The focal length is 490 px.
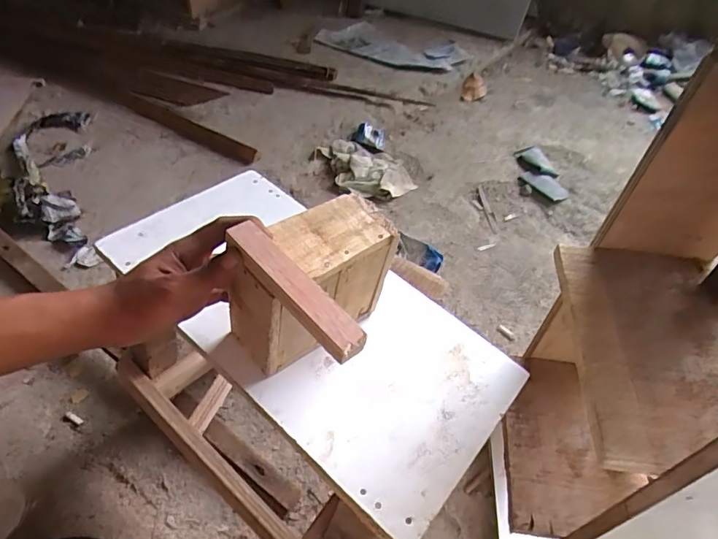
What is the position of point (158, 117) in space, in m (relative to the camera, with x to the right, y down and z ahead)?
(-0.499, -0.377, 1.213)

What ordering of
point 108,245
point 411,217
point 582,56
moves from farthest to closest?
point 582,56, point 411,217, point 108,245

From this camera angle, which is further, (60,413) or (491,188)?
(491,188)

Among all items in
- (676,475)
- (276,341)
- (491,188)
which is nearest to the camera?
(676,475)

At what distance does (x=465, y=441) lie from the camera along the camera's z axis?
443 mm

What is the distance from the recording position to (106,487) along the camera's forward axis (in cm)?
63.6

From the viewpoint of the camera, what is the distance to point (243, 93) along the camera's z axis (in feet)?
4.182

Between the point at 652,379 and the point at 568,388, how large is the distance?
0.650ft

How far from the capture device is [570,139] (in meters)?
1.360

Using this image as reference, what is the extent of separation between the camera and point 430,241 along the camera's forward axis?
102.2 centimetres

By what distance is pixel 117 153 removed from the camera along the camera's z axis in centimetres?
107.5

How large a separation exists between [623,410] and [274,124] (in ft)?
3.253

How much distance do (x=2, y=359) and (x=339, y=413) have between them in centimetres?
26.1

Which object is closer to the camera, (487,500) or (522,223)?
(487,500)

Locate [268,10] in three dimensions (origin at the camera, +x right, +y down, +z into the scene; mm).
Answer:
(-280, -798, 1503)

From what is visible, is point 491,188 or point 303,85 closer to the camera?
point 491,188

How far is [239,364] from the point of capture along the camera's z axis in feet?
1.475

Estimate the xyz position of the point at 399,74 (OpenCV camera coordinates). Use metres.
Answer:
(0.126, -0.607, 1.522)

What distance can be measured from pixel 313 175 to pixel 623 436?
919 mm

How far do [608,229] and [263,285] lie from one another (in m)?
0.311

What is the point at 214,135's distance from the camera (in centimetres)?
115.5

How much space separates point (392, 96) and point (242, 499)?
3.630 feet

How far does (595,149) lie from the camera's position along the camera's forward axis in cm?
133.9
